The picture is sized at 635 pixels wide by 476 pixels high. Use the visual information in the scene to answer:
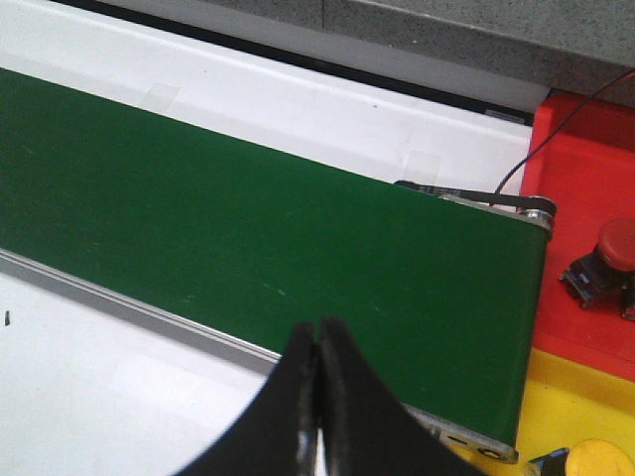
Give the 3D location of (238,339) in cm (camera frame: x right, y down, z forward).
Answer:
(-4.7, 7.0, 30.4)

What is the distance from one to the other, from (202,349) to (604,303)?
0.314 meters

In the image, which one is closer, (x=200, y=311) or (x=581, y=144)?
(x=200, y=311)

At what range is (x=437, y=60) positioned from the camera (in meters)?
0.464

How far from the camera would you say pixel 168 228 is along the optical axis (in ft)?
1.134

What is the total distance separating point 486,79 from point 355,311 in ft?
0.923

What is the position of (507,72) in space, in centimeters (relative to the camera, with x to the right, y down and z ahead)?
(17.1, -13.6, 43.5)

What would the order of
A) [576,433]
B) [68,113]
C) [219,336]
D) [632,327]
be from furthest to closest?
[68,113]
[632,327]
[576,433]
[219,336]

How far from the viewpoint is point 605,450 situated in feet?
0.860

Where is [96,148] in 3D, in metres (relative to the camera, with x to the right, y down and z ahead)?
(-0.169, -0.061, 0.384)

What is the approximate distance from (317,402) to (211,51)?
0.521 meters

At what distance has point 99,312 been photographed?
1.266ft

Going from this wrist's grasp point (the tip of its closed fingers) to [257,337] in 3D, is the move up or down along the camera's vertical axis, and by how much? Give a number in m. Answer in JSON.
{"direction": "down", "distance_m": 0.037}

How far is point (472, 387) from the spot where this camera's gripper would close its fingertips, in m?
0.203

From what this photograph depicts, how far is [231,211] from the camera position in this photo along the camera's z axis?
1.157ft

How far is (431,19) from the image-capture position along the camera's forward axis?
0.423 metres

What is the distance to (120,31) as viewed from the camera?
0.562 meters

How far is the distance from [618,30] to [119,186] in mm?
425

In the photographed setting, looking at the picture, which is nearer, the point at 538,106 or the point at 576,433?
the point at 576,433

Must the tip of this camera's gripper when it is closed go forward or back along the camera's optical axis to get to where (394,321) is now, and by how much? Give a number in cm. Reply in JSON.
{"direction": "forward", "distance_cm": 19.2}

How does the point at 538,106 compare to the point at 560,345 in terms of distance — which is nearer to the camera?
the point at 560,345

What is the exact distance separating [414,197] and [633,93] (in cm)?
21.6

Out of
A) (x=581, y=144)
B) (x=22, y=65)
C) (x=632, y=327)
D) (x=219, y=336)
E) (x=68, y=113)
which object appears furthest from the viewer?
(x=22, y=65)

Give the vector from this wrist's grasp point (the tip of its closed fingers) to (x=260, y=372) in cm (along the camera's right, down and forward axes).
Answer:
(-4.3, 7.6, 24.6)

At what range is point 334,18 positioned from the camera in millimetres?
457

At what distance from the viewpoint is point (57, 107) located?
0.408 meters

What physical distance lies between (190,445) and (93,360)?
0.098 m
